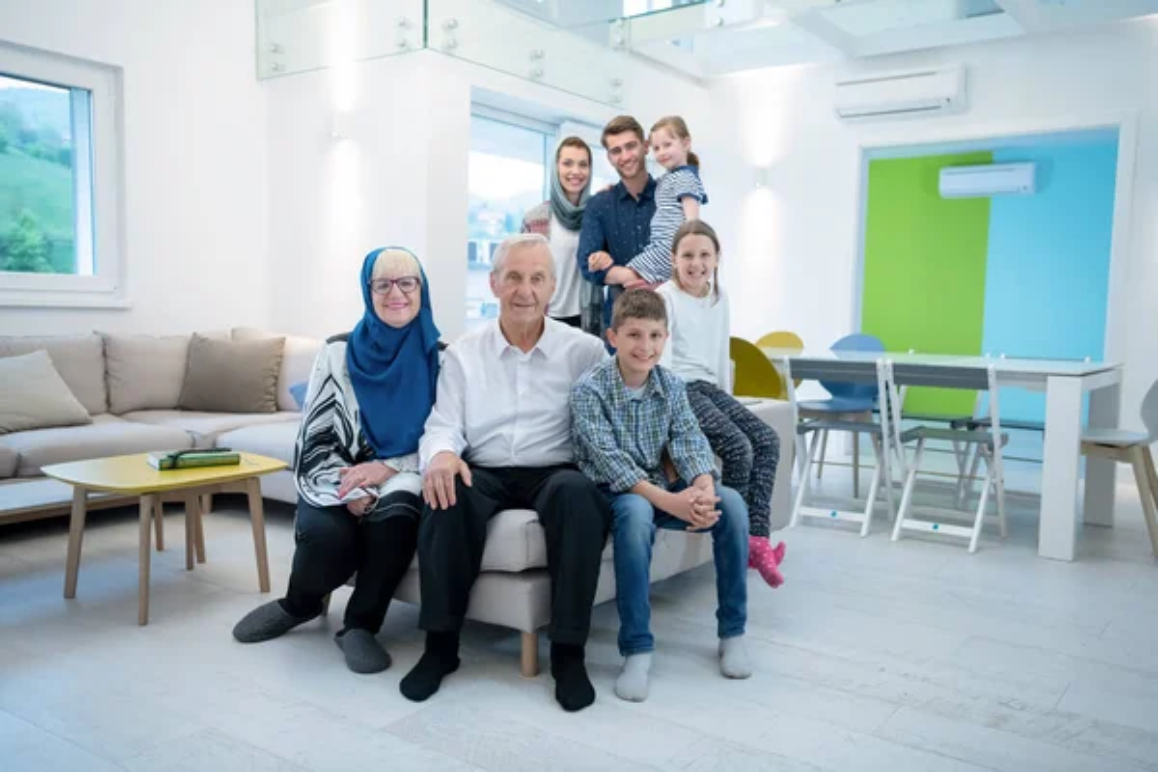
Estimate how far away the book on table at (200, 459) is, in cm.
308.3
